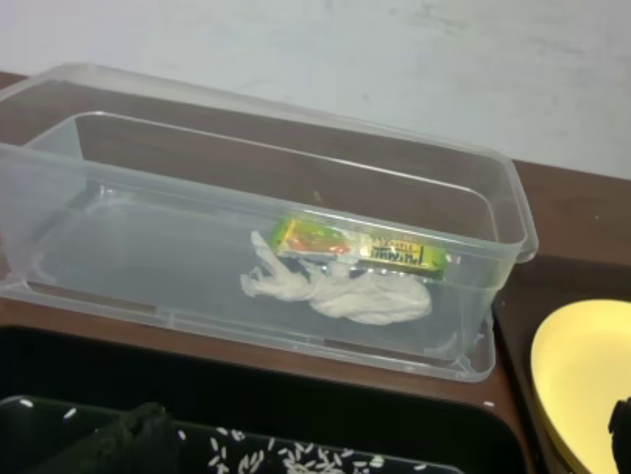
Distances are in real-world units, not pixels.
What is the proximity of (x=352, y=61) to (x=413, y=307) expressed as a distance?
35.2 centimetres

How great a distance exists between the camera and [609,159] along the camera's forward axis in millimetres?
583

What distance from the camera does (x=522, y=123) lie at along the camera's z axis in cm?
57.1

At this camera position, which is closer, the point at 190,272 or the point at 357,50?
the point at 190,272

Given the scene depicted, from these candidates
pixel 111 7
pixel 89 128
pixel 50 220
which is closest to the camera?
pixel 50 220

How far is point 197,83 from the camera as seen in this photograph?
1.929 feet

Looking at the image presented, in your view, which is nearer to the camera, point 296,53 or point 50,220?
point 50,220

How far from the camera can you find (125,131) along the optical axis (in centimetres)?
39.6

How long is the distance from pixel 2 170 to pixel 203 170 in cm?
14.6

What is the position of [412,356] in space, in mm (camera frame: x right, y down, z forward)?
(61, 75, 312)

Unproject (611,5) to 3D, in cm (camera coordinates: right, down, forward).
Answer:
(31.1, -24.6, 49.6)

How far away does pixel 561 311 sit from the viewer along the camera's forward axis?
13.19 inches

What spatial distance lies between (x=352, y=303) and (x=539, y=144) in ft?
1.334

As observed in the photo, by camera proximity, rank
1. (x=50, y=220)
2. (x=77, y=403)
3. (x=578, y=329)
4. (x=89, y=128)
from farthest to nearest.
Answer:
(x=89, y=128)
(x=578, y=329)
(x=50, y=220)
(x=77, y=403)

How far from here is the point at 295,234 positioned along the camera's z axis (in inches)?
10.68

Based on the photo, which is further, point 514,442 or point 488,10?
point 488,10

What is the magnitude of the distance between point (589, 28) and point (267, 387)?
1.662 feet

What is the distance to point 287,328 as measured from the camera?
1.036 feet

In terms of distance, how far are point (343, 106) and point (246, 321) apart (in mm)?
341

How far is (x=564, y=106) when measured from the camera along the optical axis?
1.823 feet

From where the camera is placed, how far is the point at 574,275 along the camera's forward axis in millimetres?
400

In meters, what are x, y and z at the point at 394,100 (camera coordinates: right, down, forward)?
(0.091, -0.155, 0.573)

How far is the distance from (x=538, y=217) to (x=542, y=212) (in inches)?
0.49
